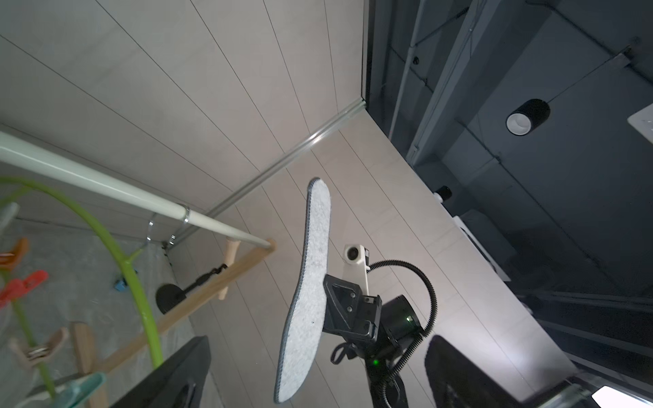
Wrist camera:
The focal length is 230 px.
the point at (63, 131) depth (from camera) ... 438 mm
the point at (530, 339) depth estimate ... 647 mm
the point at (399, 301) to the point at (261, 91) straight line ... 583 mm
nearest to cam (the point at (399, 301)|the point at (359, 62)) ... The point at (399, 301)
the point at (108, 160) range from camera ... 533 mm
